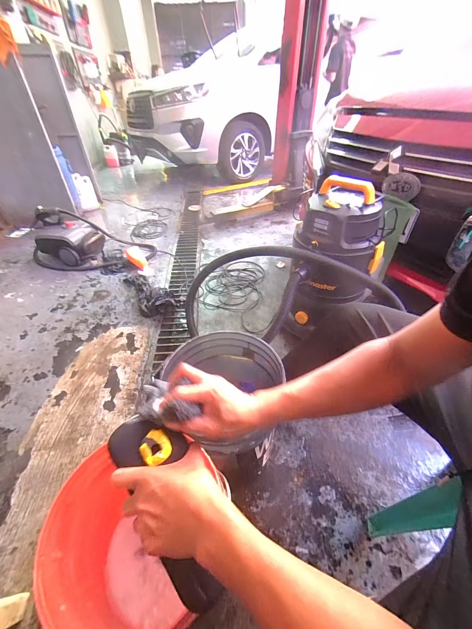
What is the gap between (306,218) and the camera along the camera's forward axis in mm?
944

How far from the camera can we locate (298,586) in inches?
8.79

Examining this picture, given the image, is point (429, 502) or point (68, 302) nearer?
point (429, 502)

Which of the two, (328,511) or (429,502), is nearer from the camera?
(429,502)

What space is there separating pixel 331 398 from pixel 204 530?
0.748 ft

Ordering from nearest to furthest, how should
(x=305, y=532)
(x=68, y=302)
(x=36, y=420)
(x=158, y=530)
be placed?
(x=158, y=530), (x=305, y=532), (x=36, y=420), (x=68, y=302)

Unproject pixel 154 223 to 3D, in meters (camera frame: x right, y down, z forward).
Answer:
(-0.781, -0.877, 2.506)

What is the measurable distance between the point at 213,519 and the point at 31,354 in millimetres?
1334

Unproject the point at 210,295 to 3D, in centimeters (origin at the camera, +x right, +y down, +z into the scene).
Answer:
(-15.4, -11.5, 158.8)

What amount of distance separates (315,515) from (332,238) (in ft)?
2.80

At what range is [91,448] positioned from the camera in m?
0.89

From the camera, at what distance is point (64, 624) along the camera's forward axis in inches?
14.43

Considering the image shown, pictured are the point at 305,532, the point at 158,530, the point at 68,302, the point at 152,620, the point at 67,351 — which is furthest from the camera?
the point at 68,302

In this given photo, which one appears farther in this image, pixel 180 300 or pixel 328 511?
pixel 180 300

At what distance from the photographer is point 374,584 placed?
0.63 meters

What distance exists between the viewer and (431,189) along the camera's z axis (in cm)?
93.8

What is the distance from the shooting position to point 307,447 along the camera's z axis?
874 millimetres

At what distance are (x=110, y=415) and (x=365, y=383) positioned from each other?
37.01 inches

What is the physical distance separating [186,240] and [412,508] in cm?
214.6

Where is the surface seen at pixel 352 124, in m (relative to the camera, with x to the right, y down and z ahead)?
(0.649, -1.062, 1.451)

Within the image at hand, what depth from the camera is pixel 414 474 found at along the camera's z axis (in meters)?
0.80

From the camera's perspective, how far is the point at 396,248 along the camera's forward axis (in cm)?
110.7

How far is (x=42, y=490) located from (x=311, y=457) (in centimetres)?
84.4
